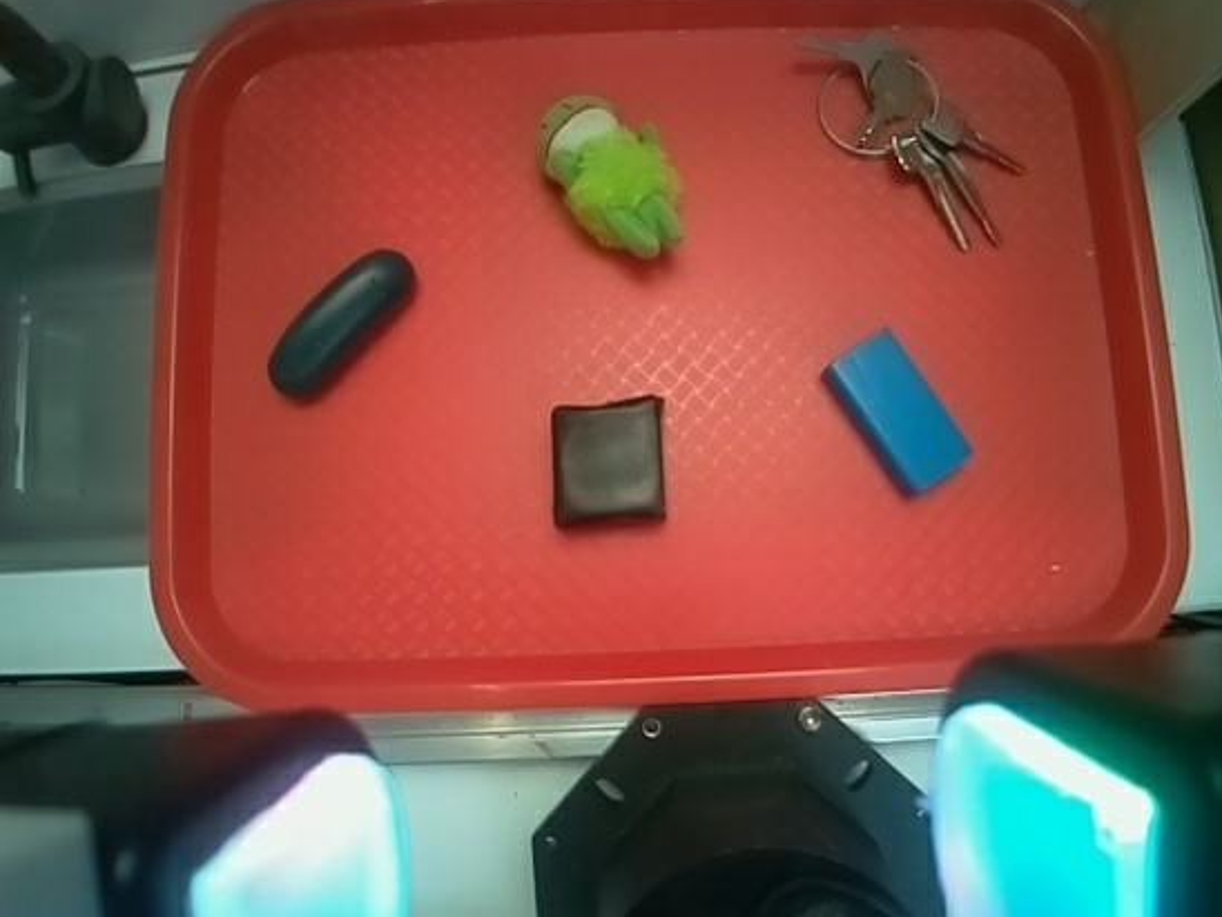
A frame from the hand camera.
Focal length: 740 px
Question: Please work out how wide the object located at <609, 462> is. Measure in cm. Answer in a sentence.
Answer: The real width of the object located at <609, 462> is roughly 4 centimetres.

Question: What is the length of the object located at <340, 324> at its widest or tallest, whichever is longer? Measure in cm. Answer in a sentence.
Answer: At its longest, the object located at <340, 324> measures roughly 7 centimetres.

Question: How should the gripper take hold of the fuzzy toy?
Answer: Gently, around its soft body.

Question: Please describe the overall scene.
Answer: A tray with a textured surface holds a handful of small items, spaced well apart and seen from above. Parts of the robotic equipment, including two blurry gripper fingers, are visible along the bottom edge. The tray rests on a pale surface with other equipment around it.

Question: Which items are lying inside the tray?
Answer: A green plush toy, a ring of keys, a blue rectangular block, a dark square leather-like item and a dark elongated case-like object.

